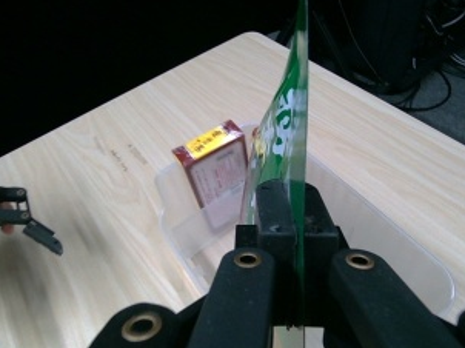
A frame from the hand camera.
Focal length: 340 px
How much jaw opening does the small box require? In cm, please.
5.5
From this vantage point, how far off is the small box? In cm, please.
27.7
